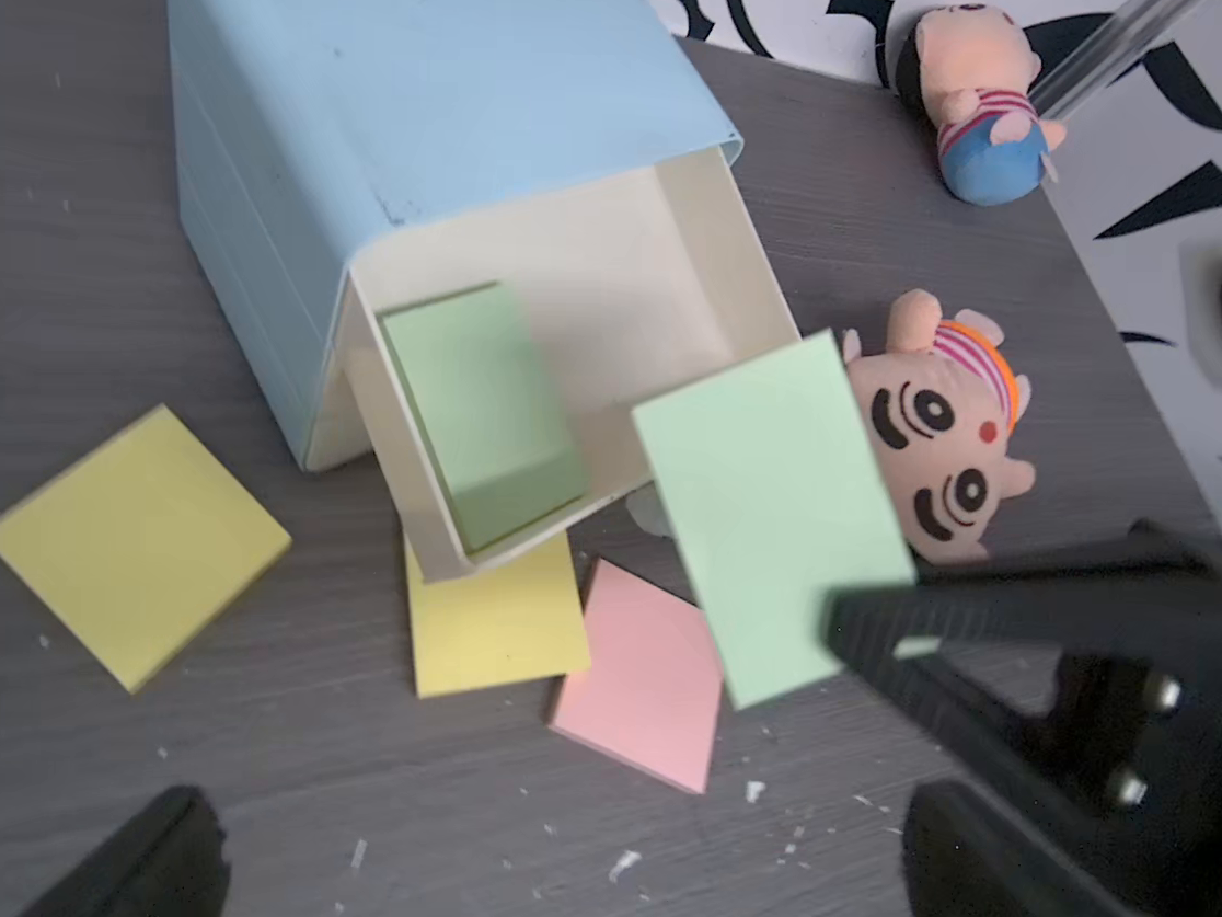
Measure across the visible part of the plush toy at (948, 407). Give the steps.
Actual size: about 13.8 cm
Edge pixels: (909, 291), (988, 523)
Size in pixels = sqrt((988 - 909)^2 + (523 - 291)^2) = 245 px
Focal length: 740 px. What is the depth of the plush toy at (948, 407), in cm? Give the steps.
Depth = focal length * actual size / size in pixels = 740 * 13.8 / 245 = 41.7 cm
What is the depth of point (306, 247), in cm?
21.9
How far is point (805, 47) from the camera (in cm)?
68.3
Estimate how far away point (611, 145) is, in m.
0.25
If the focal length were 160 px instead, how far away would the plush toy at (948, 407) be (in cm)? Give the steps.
Depth = focal length * actual size / size in pixels = 160 * 13.8 / 245 = 9.0 cm
